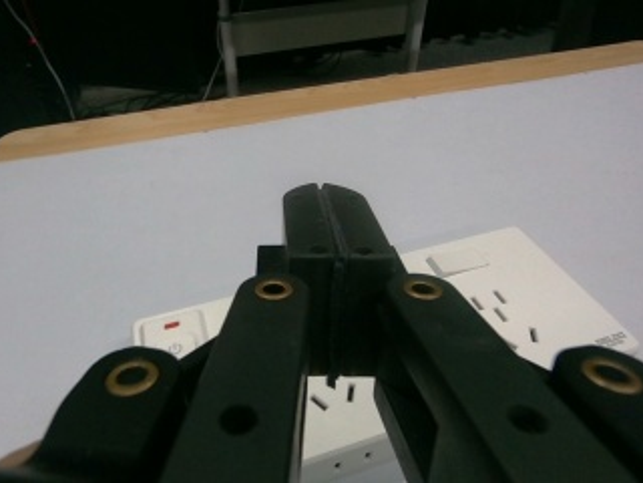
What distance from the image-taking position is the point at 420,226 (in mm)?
293

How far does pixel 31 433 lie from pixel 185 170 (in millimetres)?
209

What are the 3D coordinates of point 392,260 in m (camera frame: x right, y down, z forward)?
(0.014, 0.004, 0.086)

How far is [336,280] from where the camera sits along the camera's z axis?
86mm

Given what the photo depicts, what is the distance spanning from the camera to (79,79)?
1.738m

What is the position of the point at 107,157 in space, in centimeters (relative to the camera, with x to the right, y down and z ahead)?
(-17.6, -6.9, 34.4)

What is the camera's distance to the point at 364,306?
8.7cm

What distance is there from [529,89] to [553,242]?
0.247m

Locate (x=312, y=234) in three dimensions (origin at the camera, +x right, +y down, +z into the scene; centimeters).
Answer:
(-0.2, -0.1, 9.3)

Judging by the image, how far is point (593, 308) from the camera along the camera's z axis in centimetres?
21.4

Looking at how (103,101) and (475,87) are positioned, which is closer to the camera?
(475,87)

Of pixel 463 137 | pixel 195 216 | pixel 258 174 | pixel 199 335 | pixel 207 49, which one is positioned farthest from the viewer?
pixel 207 49

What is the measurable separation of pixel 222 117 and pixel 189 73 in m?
1.463

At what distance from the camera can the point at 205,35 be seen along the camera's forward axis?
1.690m

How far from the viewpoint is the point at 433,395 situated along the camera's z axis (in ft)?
0.204

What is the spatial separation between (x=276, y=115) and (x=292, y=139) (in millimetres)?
70

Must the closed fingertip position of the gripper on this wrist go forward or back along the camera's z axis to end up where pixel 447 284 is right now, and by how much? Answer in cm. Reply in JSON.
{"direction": "back", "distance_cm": 3.1}

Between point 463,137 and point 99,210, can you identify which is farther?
point 463,137

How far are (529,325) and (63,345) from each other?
0.743 ft

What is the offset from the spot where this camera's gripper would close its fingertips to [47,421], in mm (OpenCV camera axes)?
(-124, 74, 71)

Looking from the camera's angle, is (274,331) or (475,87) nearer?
(274,331)

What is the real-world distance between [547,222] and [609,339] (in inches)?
4.56

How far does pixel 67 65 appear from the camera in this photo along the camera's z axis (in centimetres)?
168.2

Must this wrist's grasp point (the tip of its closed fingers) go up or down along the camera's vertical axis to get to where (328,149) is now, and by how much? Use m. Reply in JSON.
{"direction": "up", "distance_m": 0.082}

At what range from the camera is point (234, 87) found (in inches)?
65.20

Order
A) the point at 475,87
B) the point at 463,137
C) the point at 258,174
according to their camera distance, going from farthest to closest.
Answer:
the point at 475,87 → the point at 463,137 → the point at 258,174

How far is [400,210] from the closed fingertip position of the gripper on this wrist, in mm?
200
